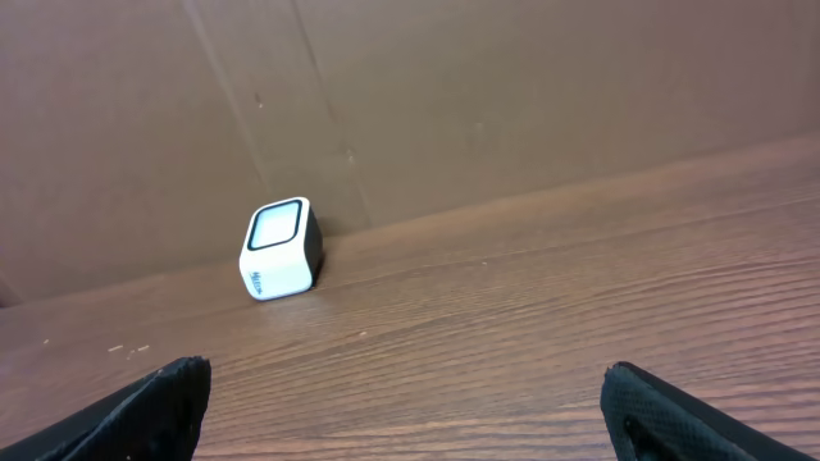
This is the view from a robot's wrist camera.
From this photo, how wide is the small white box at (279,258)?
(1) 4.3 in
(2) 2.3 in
1
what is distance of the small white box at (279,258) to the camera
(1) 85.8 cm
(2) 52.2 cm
2
